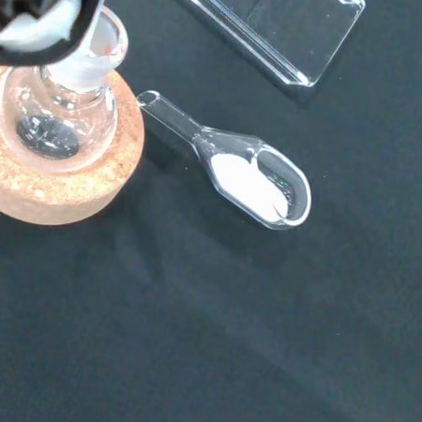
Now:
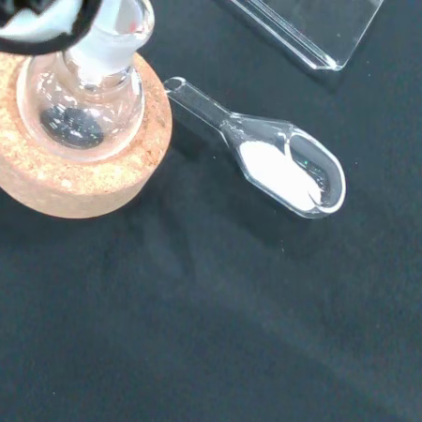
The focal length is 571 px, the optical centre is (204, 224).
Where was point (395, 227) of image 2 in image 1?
[359, 239]
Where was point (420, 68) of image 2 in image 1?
[391, 86]
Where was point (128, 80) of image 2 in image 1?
[103, 96]
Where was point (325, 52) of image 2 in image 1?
[298, 68]
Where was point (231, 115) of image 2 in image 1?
[202, 129]
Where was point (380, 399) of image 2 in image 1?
[336, 404]
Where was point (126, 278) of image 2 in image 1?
[96, 284]
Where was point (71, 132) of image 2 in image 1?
[46, 143]
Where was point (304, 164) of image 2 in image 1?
[272, 177]
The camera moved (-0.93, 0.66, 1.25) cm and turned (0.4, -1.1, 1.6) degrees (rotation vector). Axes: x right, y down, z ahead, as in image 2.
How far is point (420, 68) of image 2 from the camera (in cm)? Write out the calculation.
Match in image 1: (391, 86)
Lens distortion: small
Without the rotation = (391, 86) rotated by (-0.4, 1.1, -1.6) degrees = (399, 84)
Disparity in x = 399 − 420 = -21 px
Pixels from centre = 399 − 204 = 195 px
Depth = (focal length × move right − pixels from centre × move ahead) / disparity = (571 × (-0.93) − 195 × 1.25) / (-21) = (-531.03 − 243.75) / (-21) = -774.78 / (-21) = 36.9 cm
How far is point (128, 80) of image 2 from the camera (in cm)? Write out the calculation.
Match in image 1: (103, 96)
Lens distortion: small
Without the rotation = (103, 96) rotated by (-0.4, 1.1, -1.6) degrees = (111, 103)
Disparity in y = 103 − 80 = 23 px
Pixels from centre = 103 − 224 = -121 px
Depth = (focal length × move down − pixels from centre × move ahead) / disparity = (571 × 0.66 − (-121) × 1.25) / 23 = (376.86 − (-151.25)) / 23 = 528.11 / 23 = 23.0 cm
